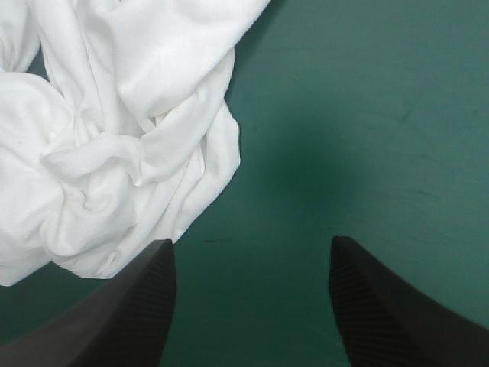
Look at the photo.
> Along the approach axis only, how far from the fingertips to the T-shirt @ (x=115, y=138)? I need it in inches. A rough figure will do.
Something like 4 inches.
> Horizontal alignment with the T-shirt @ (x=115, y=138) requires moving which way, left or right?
For the T-shirt @ (x=115, y=138), it's left.
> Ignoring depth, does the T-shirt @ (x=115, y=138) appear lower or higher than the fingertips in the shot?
The T-shirt @ (x=115, y=138) is higher in the shot.
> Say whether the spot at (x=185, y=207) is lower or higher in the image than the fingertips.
The spot at (x=185, y=207) is higher in the image.
